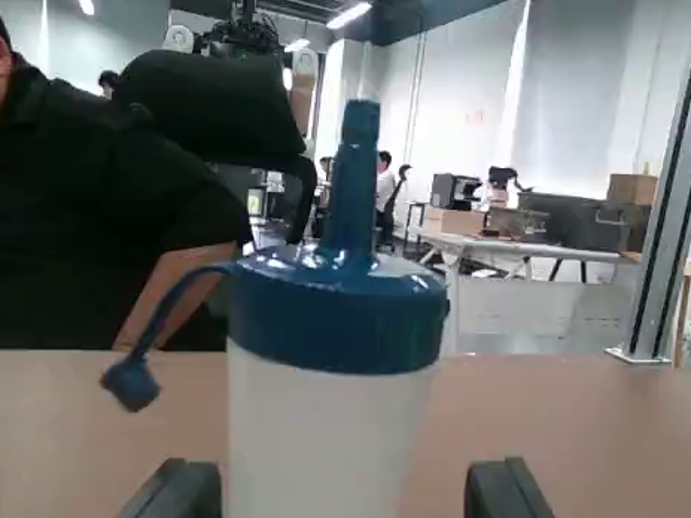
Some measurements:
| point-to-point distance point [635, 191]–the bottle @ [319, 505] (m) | 3.0 |
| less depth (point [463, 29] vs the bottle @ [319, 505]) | bottle @ [319, 505] |
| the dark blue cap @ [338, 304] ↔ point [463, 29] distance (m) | 6.5 |
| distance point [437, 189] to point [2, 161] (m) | 2.0 |
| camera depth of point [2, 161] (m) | 0.8 |
